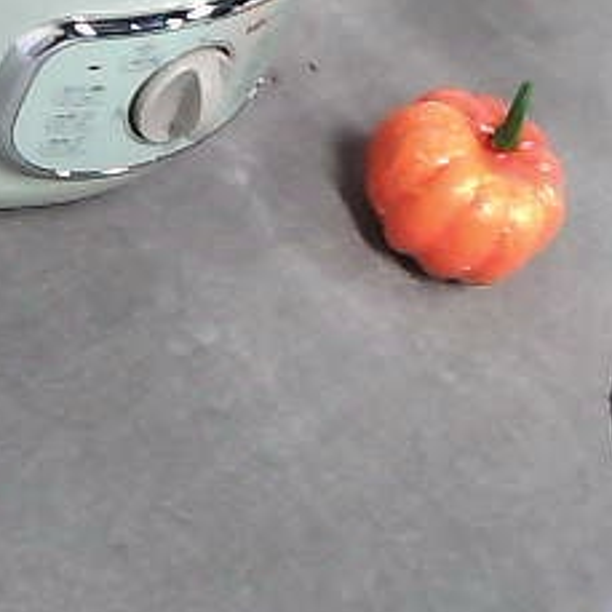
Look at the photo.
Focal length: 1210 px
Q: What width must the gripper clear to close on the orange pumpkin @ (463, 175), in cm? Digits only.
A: 7.9
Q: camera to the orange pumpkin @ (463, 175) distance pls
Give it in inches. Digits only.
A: 19.0
